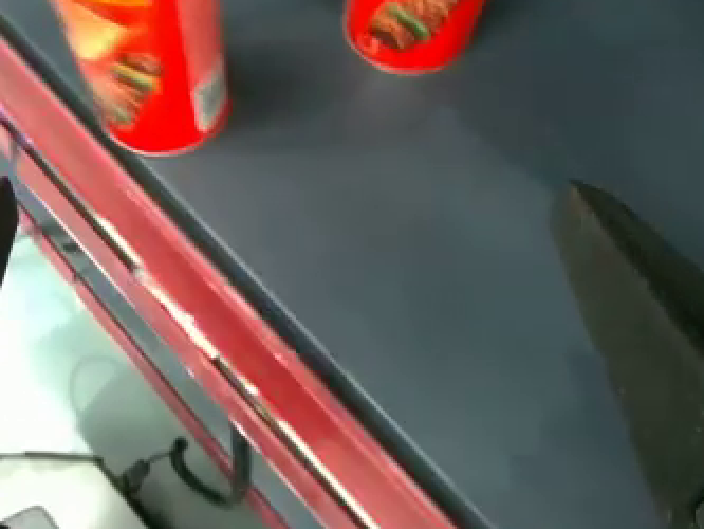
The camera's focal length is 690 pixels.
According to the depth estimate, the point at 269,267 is 31.4 centimeters from the camera.
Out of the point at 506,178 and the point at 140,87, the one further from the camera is the point at 506,178.
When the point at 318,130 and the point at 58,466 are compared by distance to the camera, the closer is the point at 318,130.
